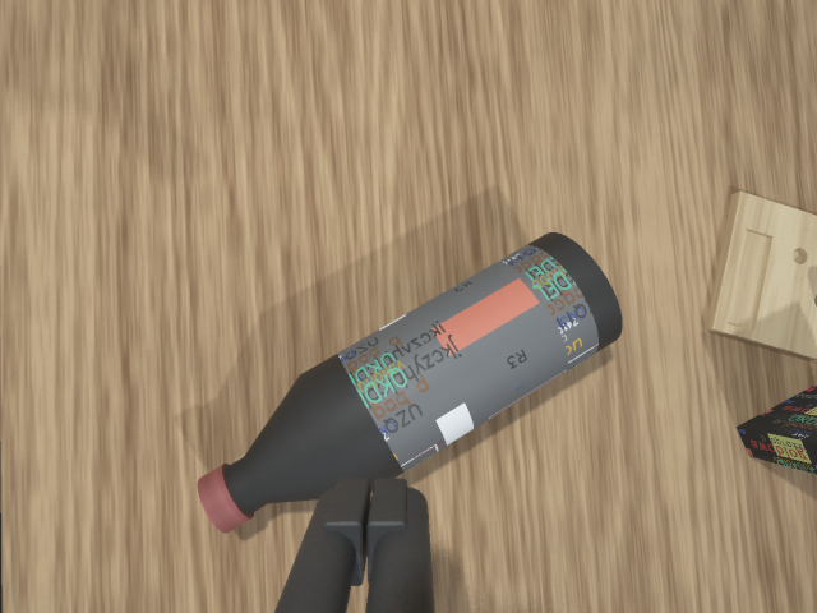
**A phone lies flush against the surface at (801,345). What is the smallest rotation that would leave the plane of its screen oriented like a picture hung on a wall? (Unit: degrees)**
89 degrees

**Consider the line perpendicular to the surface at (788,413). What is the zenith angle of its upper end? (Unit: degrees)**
90 degrees

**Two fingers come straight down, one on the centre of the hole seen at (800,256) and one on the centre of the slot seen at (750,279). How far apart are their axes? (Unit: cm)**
4 cm

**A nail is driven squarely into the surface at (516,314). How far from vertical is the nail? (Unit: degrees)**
14 degrees

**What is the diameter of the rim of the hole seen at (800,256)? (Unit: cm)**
1 cm

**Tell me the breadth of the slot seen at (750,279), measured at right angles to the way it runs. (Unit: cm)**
2 cm

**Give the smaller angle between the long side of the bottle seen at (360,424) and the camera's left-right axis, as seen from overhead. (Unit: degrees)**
30 degrees

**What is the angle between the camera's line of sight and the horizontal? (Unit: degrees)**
82 degrees

